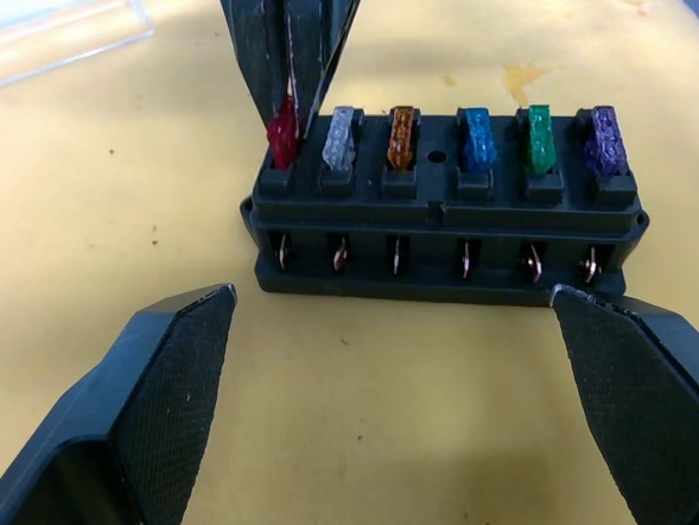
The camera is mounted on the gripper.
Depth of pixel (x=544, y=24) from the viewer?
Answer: 20.4 centimeters
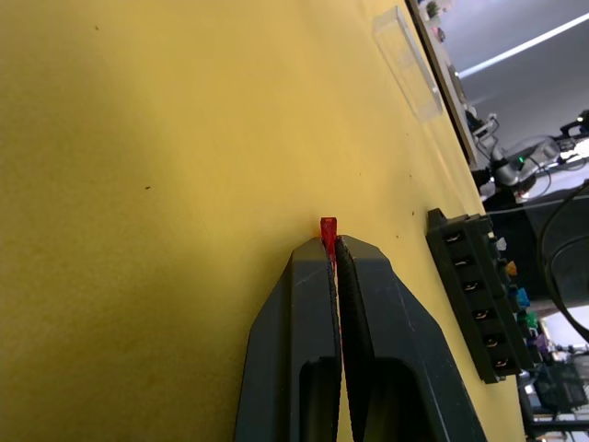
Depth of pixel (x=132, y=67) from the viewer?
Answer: 7.5 centimeters
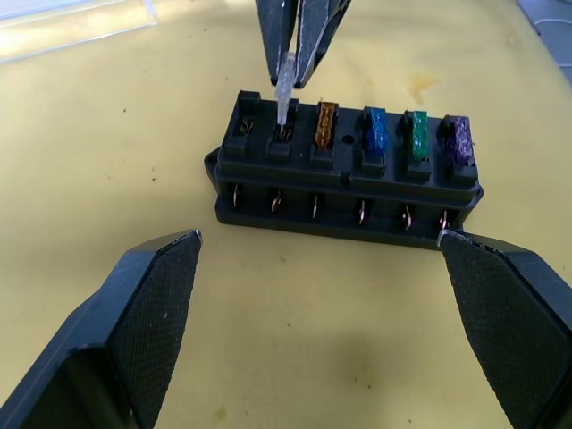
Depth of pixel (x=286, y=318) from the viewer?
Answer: 11.8 centimeters
